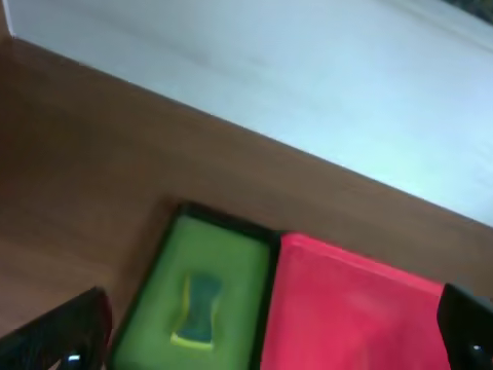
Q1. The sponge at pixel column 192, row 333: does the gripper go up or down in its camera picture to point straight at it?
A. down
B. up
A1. A

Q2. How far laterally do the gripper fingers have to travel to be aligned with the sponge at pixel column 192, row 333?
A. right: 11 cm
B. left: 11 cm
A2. B

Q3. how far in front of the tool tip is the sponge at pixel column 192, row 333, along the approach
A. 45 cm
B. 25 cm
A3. B

